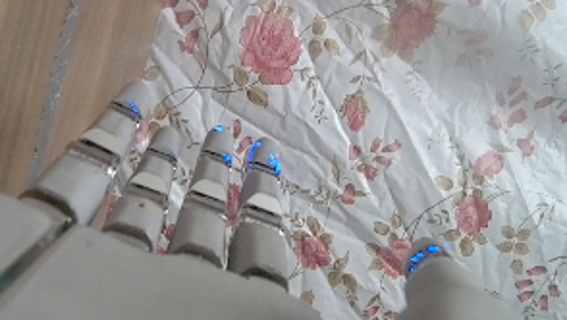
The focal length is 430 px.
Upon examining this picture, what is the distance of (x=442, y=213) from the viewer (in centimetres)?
58.0

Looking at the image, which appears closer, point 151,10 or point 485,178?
point 151,10

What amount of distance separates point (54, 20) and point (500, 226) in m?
0.56

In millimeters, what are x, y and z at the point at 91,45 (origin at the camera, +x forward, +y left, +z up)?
(307, 144, 79)

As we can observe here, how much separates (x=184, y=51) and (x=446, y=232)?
395 mm

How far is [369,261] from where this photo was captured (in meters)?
0.58

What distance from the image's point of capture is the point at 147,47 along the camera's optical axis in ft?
1.59

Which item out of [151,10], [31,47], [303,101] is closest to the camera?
[31,47]

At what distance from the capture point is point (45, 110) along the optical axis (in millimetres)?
255

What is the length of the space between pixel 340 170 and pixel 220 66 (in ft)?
0.63

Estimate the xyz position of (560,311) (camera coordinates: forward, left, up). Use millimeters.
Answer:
(624, -362, -186)

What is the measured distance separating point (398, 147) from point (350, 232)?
0.12 m

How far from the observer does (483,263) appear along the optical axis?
1.958ft

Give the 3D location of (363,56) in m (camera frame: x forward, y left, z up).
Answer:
(0.552, -0.095, 0.119)

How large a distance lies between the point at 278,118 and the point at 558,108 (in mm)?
351

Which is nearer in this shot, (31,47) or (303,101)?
(31,47)

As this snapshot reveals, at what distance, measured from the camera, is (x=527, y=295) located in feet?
2.01

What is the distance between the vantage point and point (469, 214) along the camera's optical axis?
0.58 meters

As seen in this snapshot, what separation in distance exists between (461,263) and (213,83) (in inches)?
15.18

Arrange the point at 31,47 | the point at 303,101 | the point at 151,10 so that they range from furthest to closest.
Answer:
the point at 303,101
the point at 151,10
the point at 31,47

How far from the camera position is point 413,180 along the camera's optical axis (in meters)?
0.57

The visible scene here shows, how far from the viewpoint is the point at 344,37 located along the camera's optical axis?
1.796 ft

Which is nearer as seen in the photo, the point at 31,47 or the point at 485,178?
the point at 31,47
